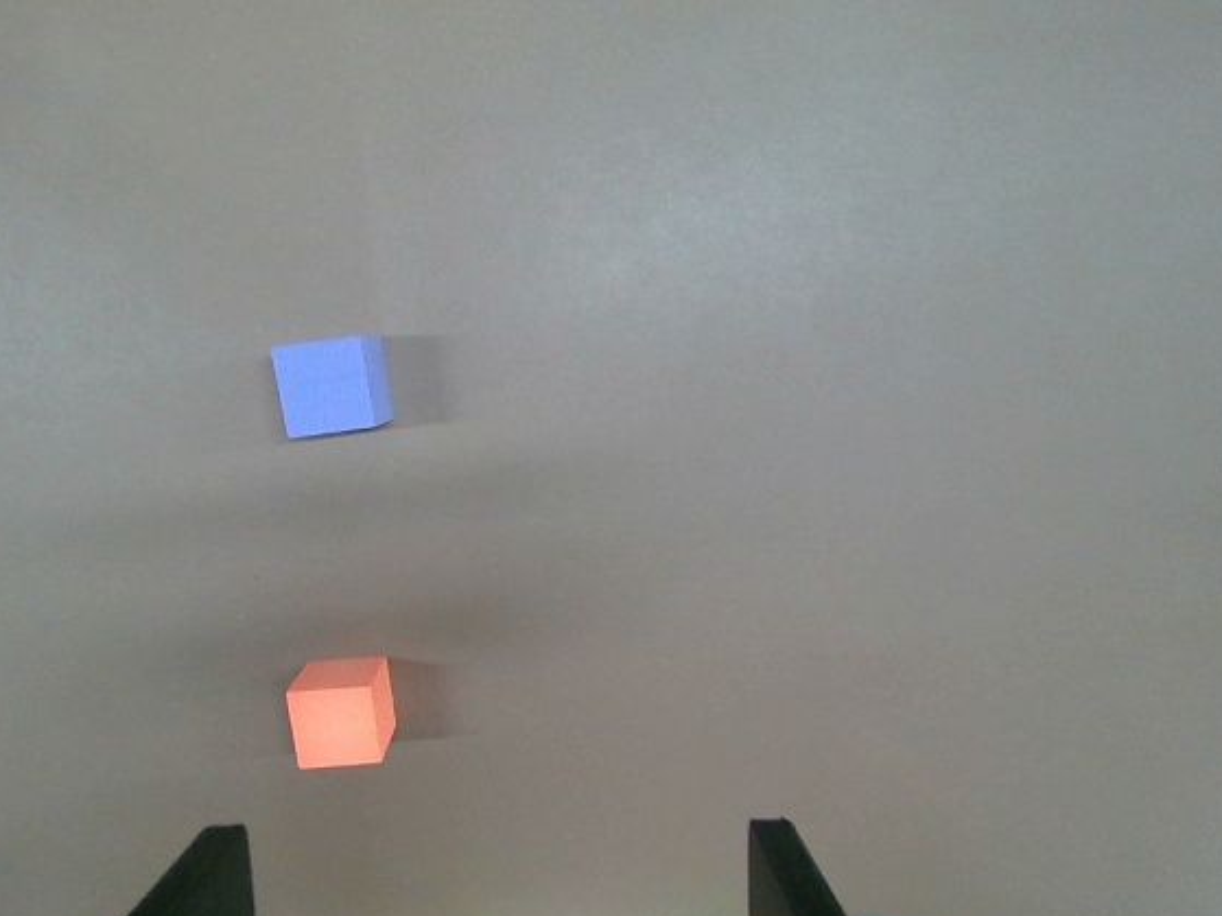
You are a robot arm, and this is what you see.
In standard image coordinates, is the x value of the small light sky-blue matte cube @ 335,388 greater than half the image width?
No
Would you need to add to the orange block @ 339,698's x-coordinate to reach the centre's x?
Yes
